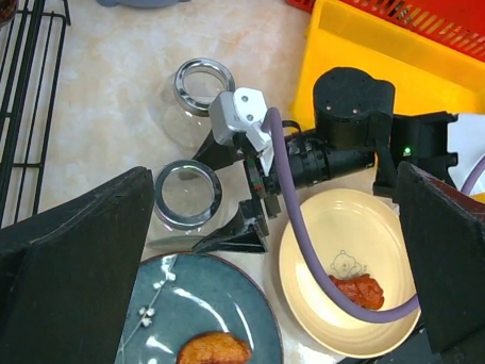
### If we cropped this photo down to only its left half, would the part of the cream plate at column 355, row 232 still be in it?
no

### Drag the cream plate at column 355, row 232 horizontally toward the nearest side edge of the frame. Which of its sides is at the back, left or right?
left

